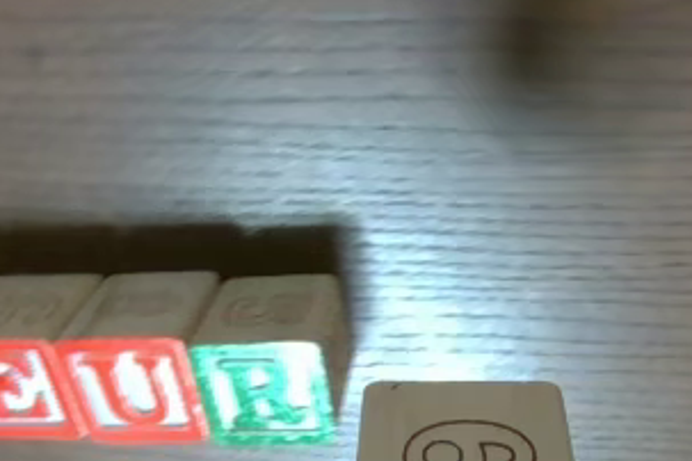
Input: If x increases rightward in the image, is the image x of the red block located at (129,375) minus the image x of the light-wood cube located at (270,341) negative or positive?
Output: negative
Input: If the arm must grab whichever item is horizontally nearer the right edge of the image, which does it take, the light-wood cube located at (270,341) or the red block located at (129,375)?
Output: the light-wood cube
